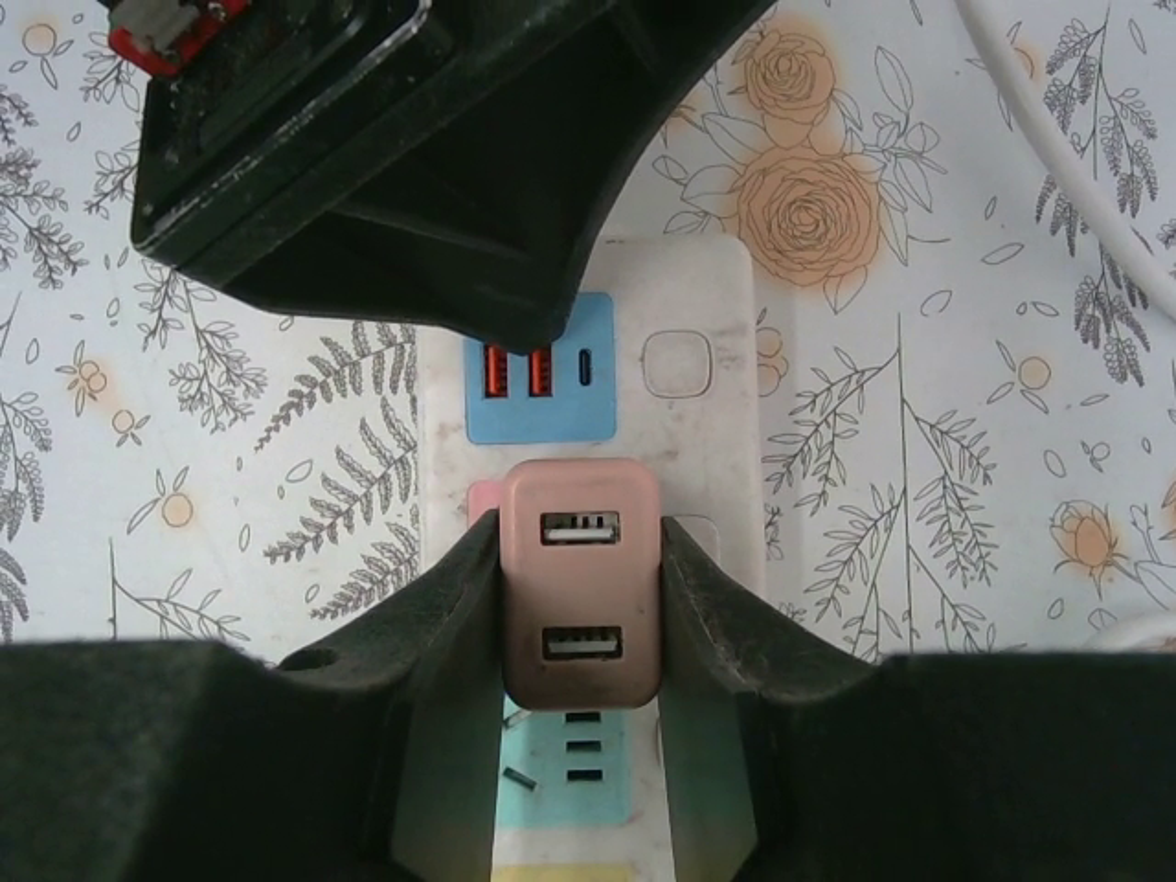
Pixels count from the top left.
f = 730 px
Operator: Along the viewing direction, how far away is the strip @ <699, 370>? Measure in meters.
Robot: 0.163 m
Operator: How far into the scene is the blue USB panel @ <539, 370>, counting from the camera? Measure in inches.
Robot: 6.4 in
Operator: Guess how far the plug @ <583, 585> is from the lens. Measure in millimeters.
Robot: 116 mm
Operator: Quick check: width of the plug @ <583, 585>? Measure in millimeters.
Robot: 25 mm
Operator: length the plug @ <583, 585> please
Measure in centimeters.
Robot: 4.0 cm
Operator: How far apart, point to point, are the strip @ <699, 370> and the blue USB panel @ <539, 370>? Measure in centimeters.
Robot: 3.6 cm
